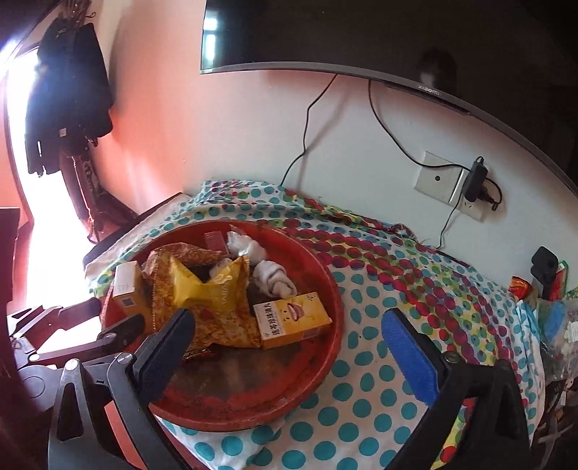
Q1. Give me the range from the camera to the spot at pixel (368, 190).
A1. 456 millimeters

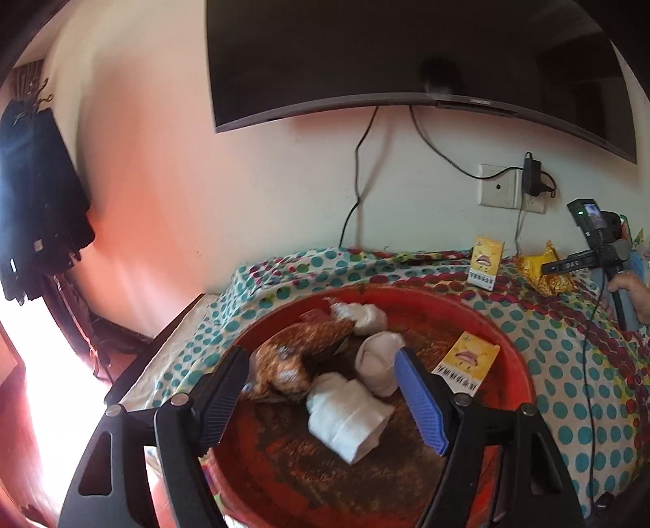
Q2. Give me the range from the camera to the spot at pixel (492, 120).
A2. 319 millimeters

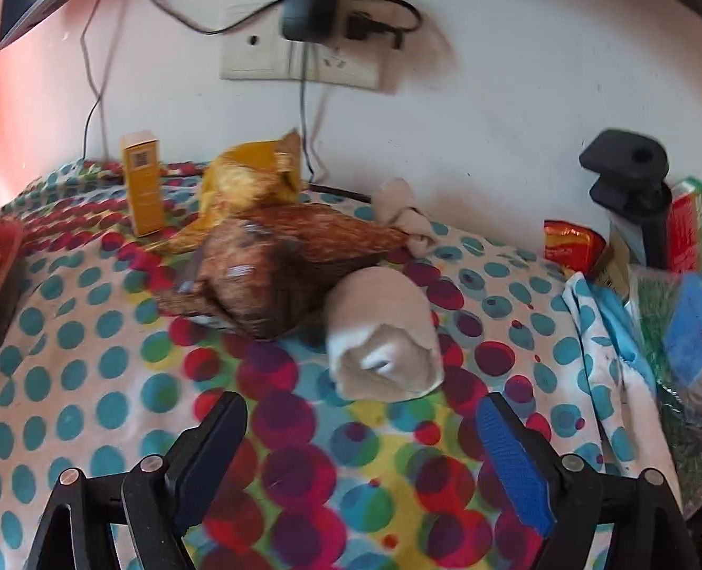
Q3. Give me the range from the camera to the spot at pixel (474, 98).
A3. 249 millimeters

